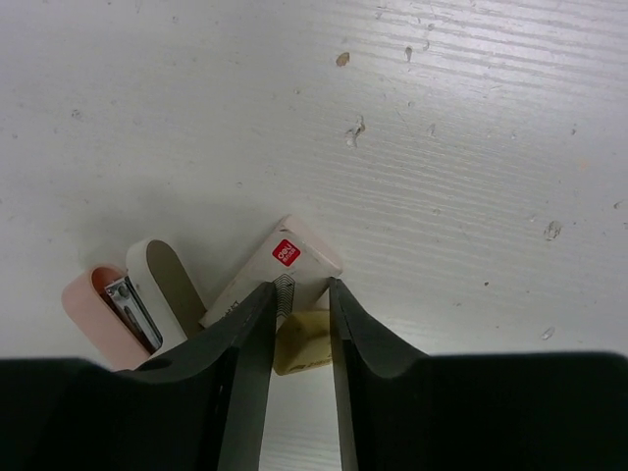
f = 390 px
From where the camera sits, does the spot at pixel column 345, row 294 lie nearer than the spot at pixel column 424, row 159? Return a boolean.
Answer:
true
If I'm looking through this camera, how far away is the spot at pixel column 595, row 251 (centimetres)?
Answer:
15.8 centimeters
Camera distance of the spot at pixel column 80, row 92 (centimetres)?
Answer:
14.9 centimeters
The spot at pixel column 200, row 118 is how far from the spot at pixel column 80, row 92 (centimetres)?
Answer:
4.8 centimeters
